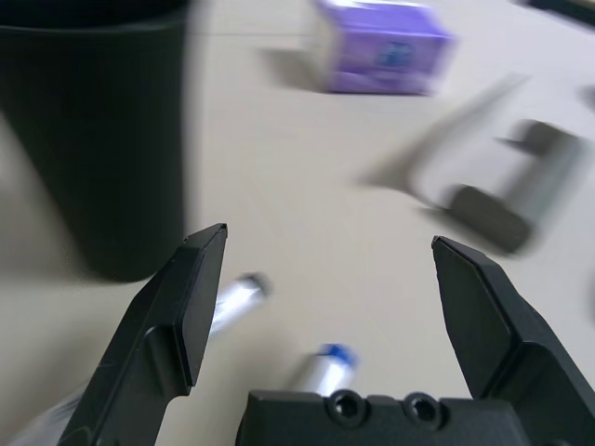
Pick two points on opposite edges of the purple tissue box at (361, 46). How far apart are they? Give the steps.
True size ≈ 13.6 cm
Edges: (310, 44), (447, 51)
Size in the image = √((447 − 310)² + (51 − 44)²) = 137 px
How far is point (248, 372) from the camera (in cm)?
17.0
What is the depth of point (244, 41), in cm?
43.4
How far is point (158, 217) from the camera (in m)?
0.168
